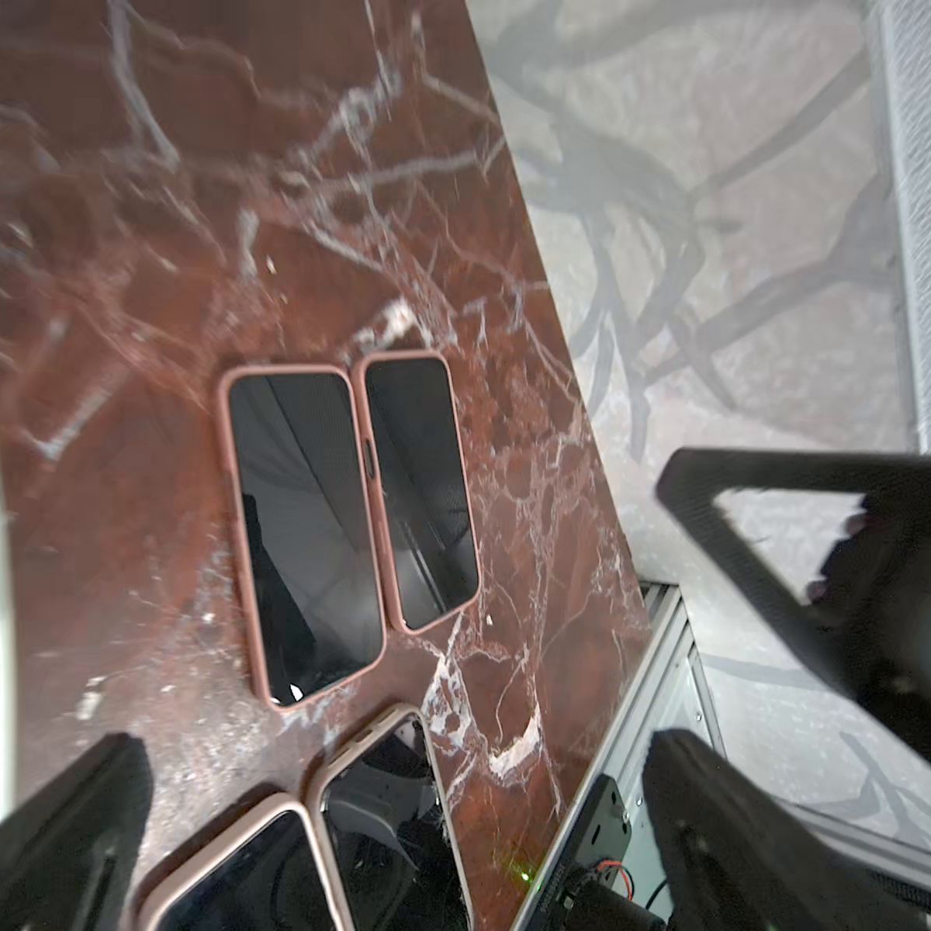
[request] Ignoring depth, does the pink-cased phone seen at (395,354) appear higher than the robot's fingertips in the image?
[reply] Yes.
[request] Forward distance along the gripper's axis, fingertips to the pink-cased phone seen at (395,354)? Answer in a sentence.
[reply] In the gripper's forward direction, the gap from the tips to the pink-cased phone seen at (395,354) measures 0.242 meters.
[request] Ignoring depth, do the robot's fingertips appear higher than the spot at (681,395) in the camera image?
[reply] No.
